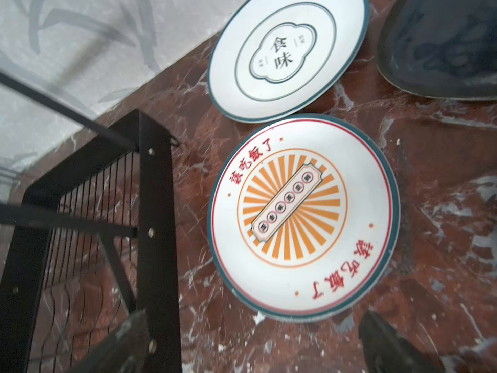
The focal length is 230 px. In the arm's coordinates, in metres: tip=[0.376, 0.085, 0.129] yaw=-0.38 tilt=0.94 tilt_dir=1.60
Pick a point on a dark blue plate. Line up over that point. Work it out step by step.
Dark blue plate: at (482, 38)
Going straight down, the gripper lands at: (316, 304)
Gap right in the image ≈ 0.150 m
Gap up in the image ≈ 0.187 m
Image right, in the arm's axes = (cos(yaw), sin(yaw)) = (cos(-0.38), sin(-0.38)) = (0.929, -0.371)
Image up, in the arm's axes = (-sin(yaw), cos(yaw)) = (0.371, 0.929)
Move = gap right * image right + gap up * image up = 0.150 * (0.929, -0.371) + 0.187 * (0.371, 0.929) = (0.209, 0.118) m
New position = tip + move = (0.376, 0.085) + (0.209, 0.118) = (0.585, 0.203) m
Length of the move = sqrt(0.209^2 + 0.118^2) = 0.240 m
Lined up to begin with (within 0.02 m)? 0.240 >= 0.02, so no
